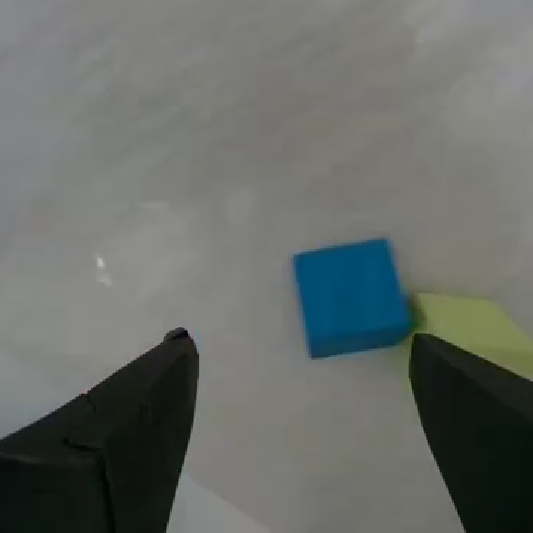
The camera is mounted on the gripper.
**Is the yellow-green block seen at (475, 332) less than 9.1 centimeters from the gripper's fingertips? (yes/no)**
yes

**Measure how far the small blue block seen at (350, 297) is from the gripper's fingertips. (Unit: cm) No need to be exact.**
4 centimeters

